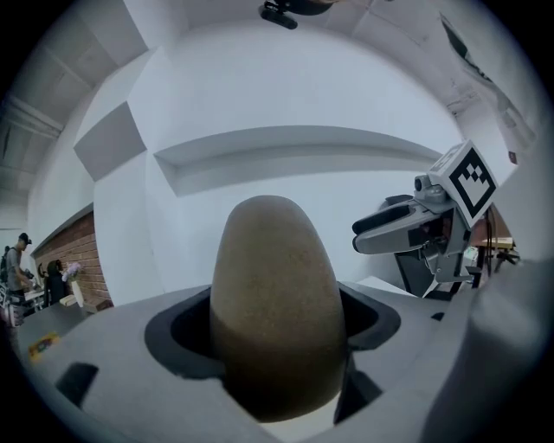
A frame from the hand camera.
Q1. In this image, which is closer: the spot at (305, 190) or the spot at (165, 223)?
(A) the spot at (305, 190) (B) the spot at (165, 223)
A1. B

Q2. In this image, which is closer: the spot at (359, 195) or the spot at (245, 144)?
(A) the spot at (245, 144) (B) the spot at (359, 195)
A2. A

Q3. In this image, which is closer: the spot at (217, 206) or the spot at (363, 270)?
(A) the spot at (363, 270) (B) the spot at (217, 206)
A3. B

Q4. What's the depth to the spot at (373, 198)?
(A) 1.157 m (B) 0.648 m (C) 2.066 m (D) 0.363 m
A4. B

